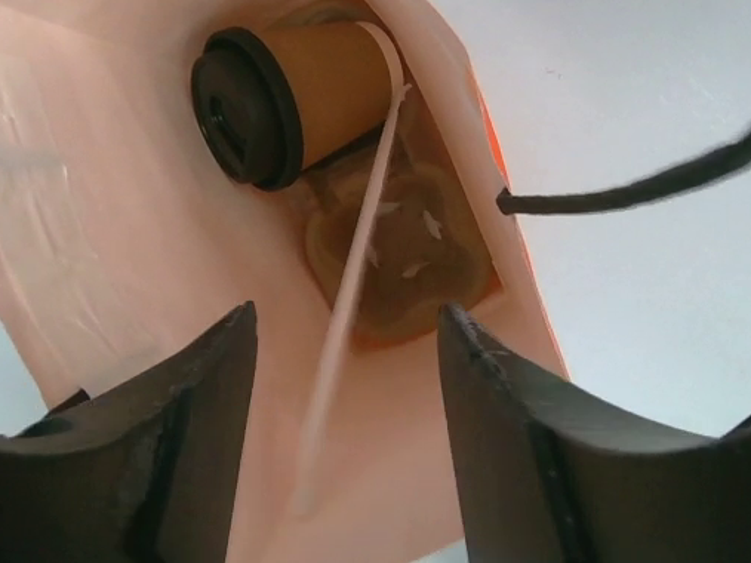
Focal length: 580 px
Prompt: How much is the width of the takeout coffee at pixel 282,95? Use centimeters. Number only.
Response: 7.8

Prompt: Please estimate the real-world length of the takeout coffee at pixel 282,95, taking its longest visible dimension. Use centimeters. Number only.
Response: 11.0

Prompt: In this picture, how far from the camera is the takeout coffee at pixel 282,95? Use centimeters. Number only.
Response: 28.1

